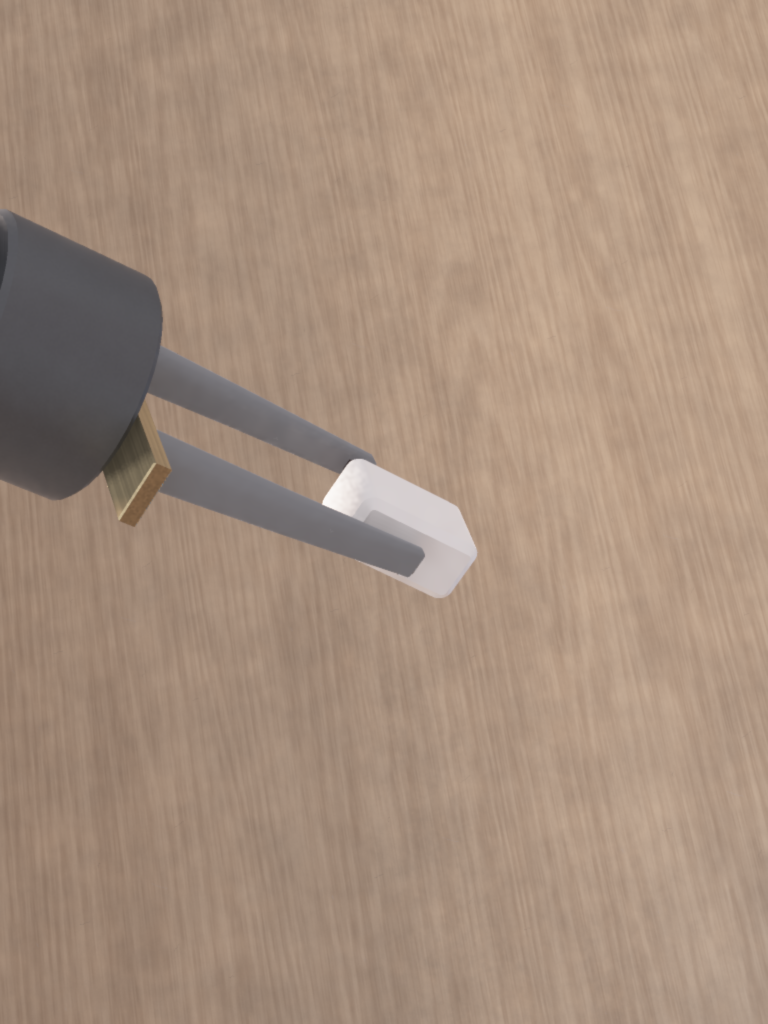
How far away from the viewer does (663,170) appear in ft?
7.33

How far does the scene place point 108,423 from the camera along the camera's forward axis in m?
0.58

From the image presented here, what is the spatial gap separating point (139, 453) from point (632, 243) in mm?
1672

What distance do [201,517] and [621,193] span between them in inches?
23.11

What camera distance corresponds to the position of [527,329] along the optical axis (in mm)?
2145

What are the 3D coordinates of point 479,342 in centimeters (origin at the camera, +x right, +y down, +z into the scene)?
(9.9, -17.6, 213.9)

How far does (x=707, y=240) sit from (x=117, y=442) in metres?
1.68

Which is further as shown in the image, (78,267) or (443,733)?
(443,733)

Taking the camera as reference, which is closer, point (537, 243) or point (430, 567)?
point (430, 567)

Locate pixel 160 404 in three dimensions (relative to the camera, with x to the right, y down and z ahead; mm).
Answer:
(-229, -110, 2108)

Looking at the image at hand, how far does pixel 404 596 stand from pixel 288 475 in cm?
17.8

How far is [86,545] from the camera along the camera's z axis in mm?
2037

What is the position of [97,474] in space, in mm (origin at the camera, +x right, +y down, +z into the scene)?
(-83, -11, 592)

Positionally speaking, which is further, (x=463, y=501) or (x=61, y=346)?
(x=463, y=501)

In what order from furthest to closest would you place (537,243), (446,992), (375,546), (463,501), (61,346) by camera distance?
1. (537,243)
2. (463,501)
3. (446,992)
4. (375,546)
5. (61,346)

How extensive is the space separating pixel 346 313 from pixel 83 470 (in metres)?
1.58

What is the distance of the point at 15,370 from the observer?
56.5cm

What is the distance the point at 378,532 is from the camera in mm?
635

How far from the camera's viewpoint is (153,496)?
0.57m

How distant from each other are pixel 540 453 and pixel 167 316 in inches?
16.51

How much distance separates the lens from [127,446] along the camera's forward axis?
585 mm

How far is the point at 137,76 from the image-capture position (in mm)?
2298

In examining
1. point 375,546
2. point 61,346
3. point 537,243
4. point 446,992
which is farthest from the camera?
point 537,243
